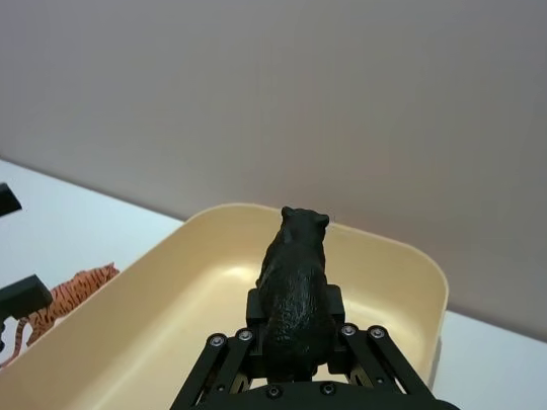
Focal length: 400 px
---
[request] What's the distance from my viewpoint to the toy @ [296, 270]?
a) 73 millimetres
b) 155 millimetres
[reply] b)
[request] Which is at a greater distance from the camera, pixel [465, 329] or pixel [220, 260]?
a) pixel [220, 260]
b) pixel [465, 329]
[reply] a)
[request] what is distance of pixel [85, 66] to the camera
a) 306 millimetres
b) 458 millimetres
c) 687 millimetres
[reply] b)
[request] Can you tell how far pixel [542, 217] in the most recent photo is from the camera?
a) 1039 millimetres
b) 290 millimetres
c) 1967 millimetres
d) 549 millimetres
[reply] b)
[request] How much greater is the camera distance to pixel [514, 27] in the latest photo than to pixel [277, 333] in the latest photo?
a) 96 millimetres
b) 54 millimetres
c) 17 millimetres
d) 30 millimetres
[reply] a)
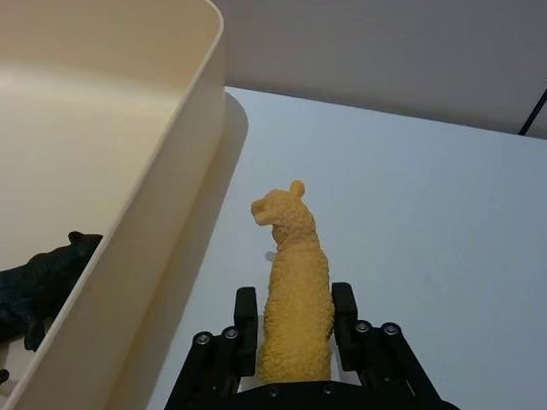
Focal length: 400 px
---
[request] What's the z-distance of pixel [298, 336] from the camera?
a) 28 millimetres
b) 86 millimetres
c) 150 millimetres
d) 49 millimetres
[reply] c)
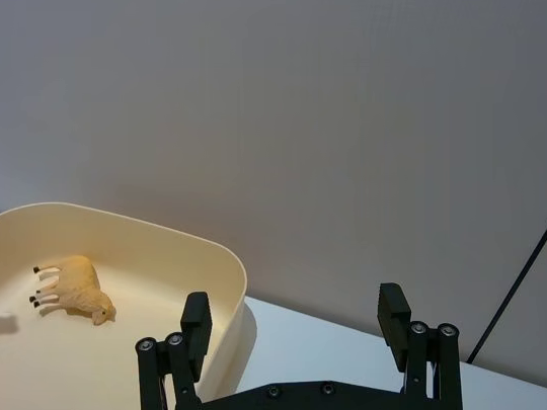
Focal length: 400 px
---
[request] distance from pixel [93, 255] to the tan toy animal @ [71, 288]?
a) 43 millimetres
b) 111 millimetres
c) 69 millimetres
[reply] a)
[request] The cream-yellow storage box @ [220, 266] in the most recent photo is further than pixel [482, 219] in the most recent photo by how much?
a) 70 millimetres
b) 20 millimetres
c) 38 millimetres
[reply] a)
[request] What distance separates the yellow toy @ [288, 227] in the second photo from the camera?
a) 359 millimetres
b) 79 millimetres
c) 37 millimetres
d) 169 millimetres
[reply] d)
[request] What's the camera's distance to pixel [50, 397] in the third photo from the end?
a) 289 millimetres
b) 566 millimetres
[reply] a)
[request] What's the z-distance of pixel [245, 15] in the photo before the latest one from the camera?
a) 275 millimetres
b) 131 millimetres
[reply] a)
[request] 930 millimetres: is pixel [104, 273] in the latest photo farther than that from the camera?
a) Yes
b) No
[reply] b)
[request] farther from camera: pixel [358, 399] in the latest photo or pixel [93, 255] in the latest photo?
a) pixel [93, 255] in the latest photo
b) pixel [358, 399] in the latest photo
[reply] a)
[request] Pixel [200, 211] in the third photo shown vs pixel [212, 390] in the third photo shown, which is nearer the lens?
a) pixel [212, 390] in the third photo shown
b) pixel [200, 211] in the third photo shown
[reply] a)
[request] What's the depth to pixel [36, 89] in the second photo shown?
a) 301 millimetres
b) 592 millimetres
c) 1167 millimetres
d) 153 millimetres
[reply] a)
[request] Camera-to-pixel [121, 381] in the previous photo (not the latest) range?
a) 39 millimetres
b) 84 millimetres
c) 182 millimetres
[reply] c)
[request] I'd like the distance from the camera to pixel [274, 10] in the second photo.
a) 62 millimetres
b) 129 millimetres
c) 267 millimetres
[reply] c)
